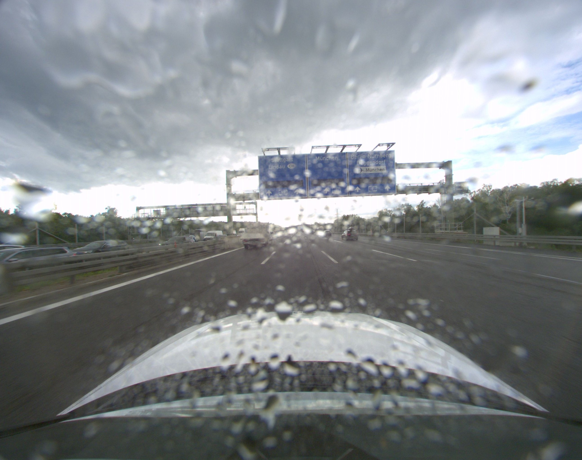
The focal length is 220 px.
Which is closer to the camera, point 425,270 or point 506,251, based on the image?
point 425,270

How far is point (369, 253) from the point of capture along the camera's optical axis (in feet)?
45.5

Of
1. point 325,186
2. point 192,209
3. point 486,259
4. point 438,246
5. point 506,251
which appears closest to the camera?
point 486,259

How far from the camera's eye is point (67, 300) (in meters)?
5.11

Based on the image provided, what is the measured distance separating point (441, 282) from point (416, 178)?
78.5ft

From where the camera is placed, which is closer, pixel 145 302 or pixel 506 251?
pixel 145 302

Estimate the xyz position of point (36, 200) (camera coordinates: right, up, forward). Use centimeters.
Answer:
(-7775, 849, 6541)

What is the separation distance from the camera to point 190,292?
566 cm

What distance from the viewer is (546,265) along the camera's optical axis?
8326 millimetres

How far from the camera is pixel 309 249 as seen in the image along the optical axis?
58.4 feet

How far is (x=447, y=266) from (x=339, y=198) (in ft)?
64.5

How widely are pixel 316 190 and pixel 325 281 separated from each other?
21660 mm

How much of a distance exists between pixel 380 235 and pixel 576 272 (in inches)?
1704

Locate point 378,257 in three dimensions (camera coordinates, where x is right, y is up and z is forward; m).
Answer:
(4.56, -1.54, 11.86)

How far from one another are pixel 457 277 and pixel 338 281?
365cm

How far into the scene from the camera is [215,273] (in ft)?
26.8

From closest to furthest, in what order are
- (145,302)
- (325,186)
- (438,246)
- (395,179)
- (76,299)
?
(145,302)
(76,299)
(438,246)
(395,179)
(325,186)

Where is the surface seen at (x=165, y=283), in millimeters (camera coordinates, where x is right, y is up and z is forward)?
(-4051, -1681, 6824)

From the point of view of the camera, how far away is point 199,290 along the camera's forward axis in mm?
5822

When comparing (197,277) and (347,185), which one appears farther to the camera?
(347,185)

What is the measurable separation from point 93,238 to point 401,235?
9310cm

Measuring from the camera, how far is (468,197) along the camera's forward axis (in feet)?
229

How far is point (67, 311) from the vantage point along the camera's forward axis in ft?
15.3
